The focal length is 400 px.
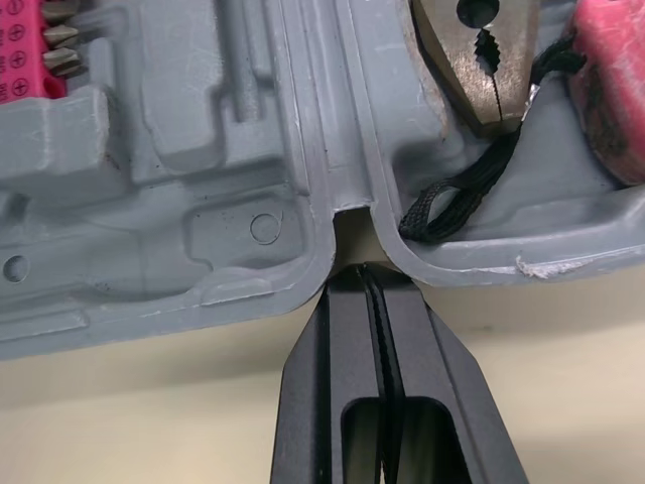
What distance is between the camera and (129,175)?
0.11m

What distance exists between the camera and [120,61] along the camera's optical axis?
0.378ft

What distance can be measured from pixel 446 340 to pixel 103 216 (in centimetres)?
10.3

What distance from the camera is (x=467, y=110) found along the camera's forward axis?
9.9 centimetres

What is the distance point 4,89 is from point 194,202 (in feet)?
0.19

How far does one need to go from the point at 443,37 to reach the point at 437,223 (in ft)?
0.15

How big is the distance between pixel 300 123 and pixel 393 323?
54mm

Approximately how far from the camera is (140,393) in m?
0.11

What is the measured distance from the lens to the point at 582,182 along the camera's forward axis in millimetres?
104

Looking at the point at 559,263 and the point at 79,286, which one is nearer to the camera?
the point at 559,263

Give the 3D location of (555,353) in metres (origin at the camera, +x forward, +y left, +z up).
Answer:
(0.100, -0.057, -0.028)

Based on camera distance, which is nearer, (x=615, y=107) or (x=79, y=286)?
(x=615, y=107)

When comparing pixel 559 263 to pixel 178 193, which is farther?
pixel 178 193

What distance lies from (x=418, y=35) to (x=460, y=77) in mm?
17

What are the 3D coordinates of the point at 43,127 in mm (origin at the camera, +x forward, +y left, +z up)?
(106, 77, 31)

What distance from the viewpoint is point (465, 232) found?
102 millimetres

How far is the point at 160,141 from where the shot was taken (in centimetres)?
10.5

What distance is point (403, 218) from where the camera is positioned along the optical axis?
0.09 metres

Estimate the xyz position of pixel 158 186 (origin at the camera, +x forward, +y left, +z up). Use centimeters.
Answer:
(11.6, 5.0, 1.7)

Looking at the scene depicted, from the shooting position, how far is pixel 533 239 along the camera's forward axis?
90 millimetres
